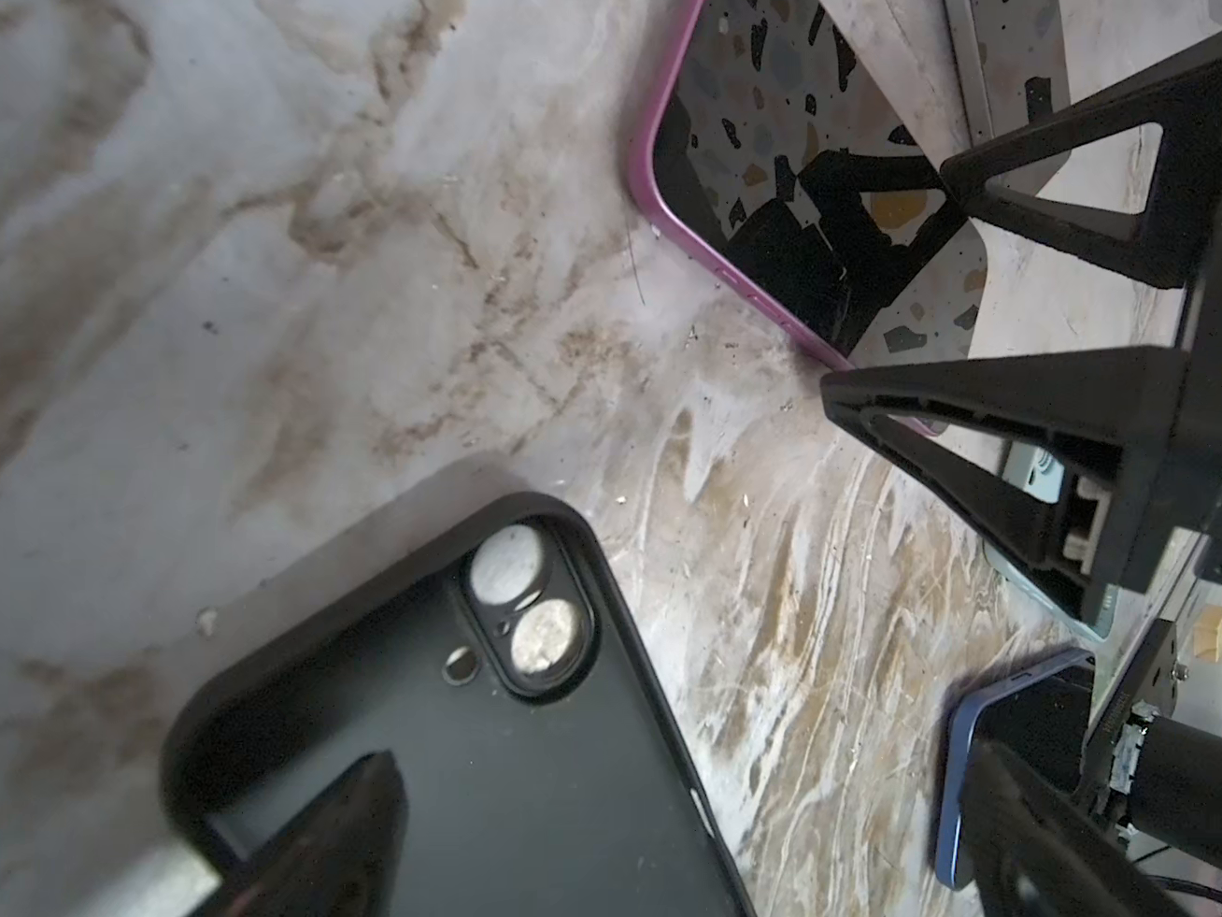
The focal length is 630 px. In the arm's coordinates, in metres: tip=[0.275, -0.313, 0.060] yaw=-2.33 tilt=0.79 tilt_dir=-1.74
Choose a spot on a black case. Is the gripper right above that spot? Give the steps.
Black case: pixel (563, 856)
Where the gripper would land: (527, 681)
Error right in the picture ≈ 0.009 m
Error up in the picture ≈ -0.040 m
Picture right, in the arm's axes = (cos(yaw), sin(yaw)) = (cos(-2.33), sin(-2.33)) = (-0.688, -0.725)
Picture up, in the arm's axes = (-sin(yaw), cos(yaw)) = (0.725, -0.688)
Move = error right × picture right + error up × picture up = 0.009 × (-0.688, -0.725) + (-0.040) × (0.725, -0.688) = (-0.035, 0.021) m
New position = tip + move = (0.275, -0.313) + (-0.035, 0.021) = (0.240, -0.292) m
Distance to move = √((-0.035)² + 0.021²) = 0.041 m
Lined up (within 0.02 m)? 0.041 ≥ 0.02, so no
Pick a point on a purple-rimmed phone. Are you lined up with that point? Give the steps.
Purple-rimmed phone: pixel (782, 175)
Where the gripper would land: (527, 681)
Error right in the picture ≈ 0.065 m
Error up in the picture ≈ 0.106 m
Picture right, in the arm's axes = (cos(yaw), sin(yaw)) = (cos(-2.33), sin(-2.33)) = (-0.688, -0.725)
Picture up, in the arm's axes = (-sin(yaw), cos(yaw)) = (0.725, -0.688)
Move = error right × picture right + error up × picture up = 0.065 × (-0.688, -0.725) + 0.106 × (0.725, -0.688) = (0.032, -0.120) m
New position = tip + move = (0.275, -0.313) + (0.032, -0.120) = (0.307, -0.433) m
Distance to move = √(0.032² + (-0.120)²) = 0.124 m
Lined up (within 0.02 m)? 0.124 ≥ 0.02, so no
